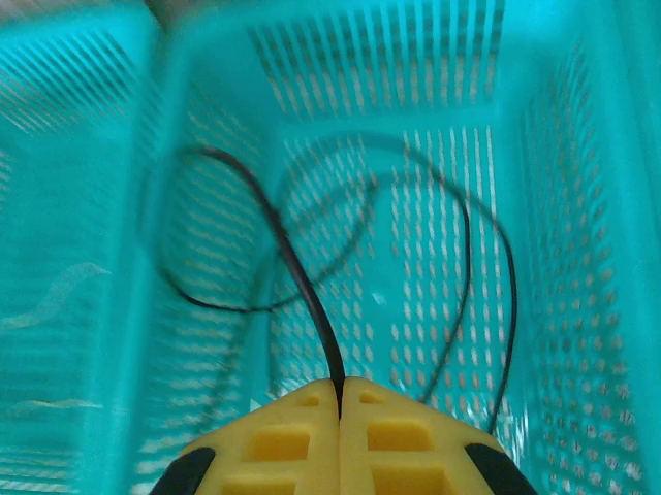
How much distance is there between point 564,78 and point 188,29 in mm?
240

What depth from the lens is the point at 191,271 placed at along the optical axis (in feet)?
0.84

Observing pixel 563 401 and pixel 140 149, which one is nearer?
pixel 563 401

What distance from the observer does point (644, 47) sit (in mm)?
196

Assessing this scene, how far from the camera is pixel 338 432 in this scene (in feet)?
0.22

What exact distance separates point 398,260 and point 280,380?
124mm

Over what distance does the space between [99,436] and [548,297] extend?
0.26m

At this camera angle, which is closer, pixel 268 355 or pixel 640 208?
pixel 640 208

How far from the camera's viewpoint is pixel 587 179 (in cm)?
20.9

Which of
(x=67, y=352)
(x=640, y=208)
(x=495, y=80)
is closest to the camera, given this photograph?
(x=640, y=208)

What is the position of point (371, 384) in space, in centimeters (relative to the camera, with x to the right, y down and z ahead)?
(0.8, 3.0, 8.8)

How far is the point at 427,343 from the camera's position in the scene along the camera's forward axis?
281 millimetres

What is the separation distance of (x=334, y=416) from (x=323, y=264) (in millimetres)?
239

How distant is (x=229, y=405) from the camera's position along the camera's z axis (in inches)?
10.98

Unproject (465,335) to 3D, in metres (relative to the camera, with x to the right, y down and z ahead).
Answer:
(0.091, 0.061, 0.277)

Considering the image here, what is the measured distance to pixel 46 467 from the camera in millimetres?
319

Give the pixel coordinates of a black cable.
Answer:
[294,272]

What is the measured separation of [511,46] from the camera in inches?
10.41
